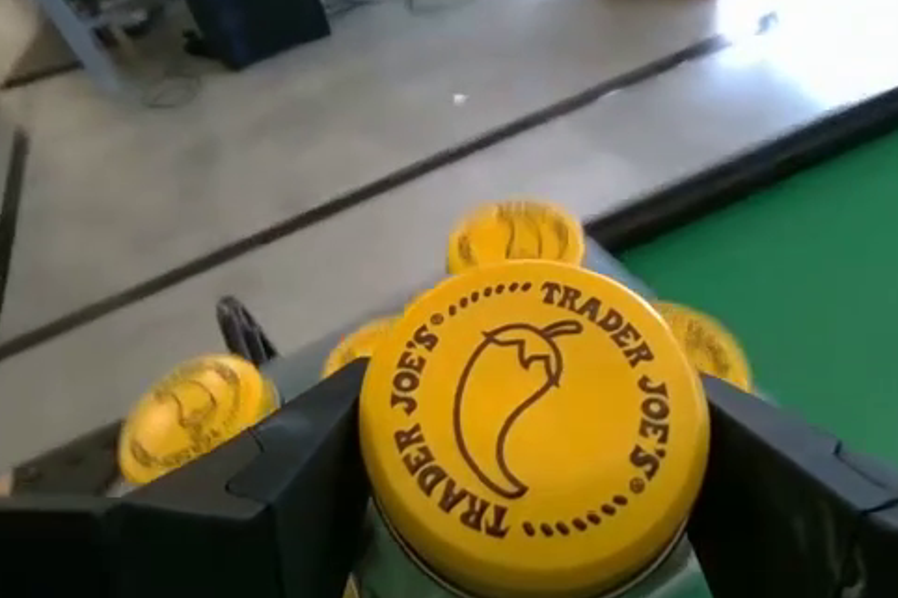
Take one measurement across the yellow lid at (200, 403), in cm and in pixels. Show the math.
Real size ≈ 5.0 cm
Edge pixels: (120, 452), (256, 371)
Size in the image = √((256 − 120)² + (452 − 371)²) = 158 px
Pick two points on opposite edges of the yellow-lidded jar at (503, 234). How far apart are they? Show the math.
Real size ≈ 4.7 cm
Edge pixels: (449, 239), (581, 229)
Size in the image = √((581 − 449)² + (239 − 229)²) = 132 px
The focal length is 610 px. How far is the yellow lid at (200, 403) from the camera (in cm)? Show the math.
Depth = focal length × real size ÷ size in the image = 610 × 5.0 ÷ 158 = 19.3 cm
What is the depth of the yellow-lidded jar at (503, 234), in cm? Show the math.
Depth = focal length × real size ÷ size in the image = 610 × 4.7 ÷ 132 = 21.7 cm
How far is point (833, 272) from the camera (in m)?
0.315
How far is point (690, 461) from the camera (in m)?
0.074
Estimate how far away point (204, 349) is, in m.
1.513
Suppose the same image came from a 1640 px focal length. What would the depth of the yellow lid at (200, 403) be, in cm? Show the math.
Depth = focal length × real size ÷ size in the image = 1640 × 5.0 ÷ 158 = 51.9 cm
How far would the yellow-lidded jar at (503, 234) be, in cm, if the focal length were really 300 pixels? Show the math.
Depth = focal length × real size ÷ size in the image = 300 × 4.7 ÷ 132 = 10.7 cm
